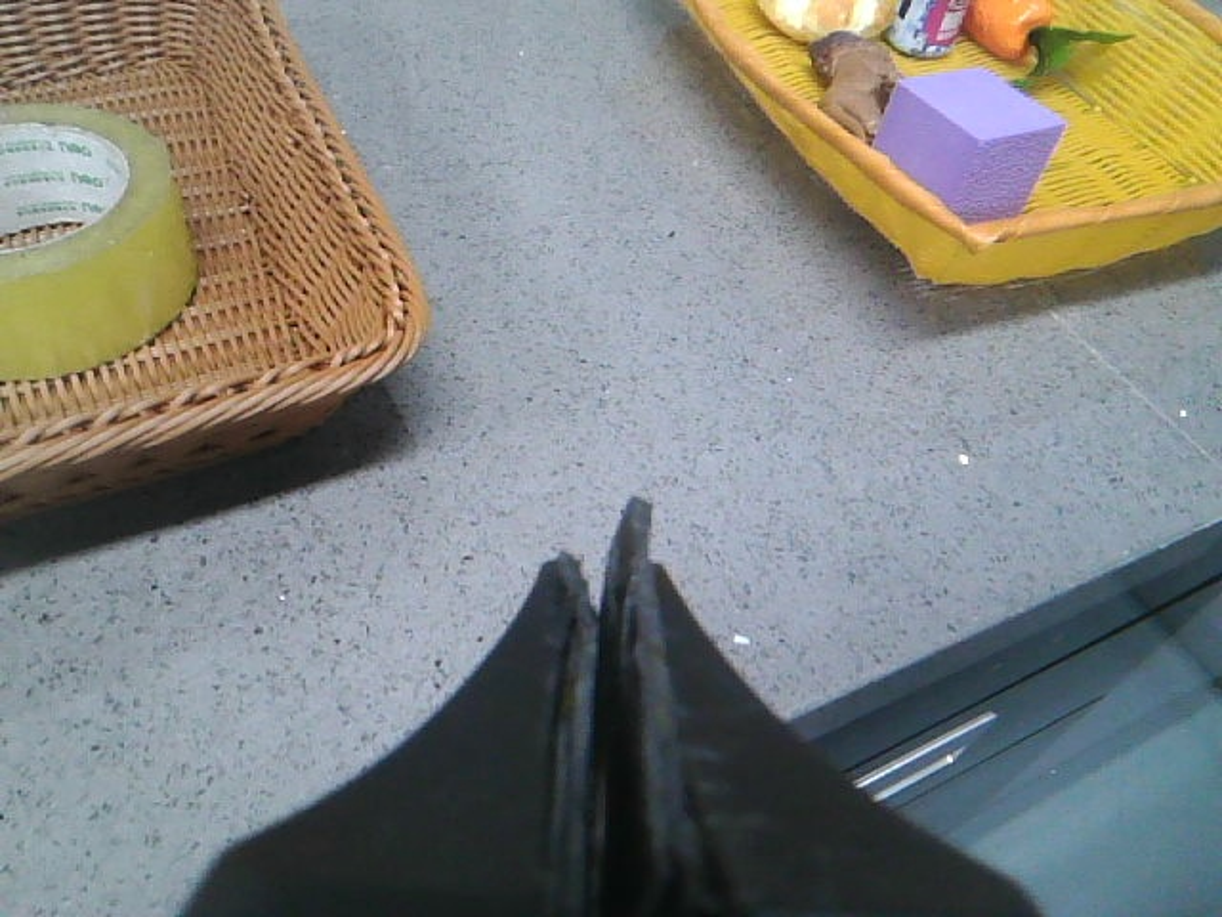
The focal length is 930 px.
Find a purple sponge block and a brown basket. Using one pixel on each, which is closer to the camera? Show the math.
Purple sponge block: at (957, 128), depth ≈ 43.2 cm
Brown basket: at (308, 306), depth ≈ 38.6 cm
Depths: 38.6 < 43.2
Closer: brown basket
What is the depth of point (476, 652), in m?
0.316
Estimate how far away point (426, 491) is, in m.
0.358
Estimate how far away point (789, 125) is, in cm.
48.0
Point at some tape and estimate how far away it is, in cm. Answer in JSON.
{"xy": [90, 291], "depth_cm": 33.6}
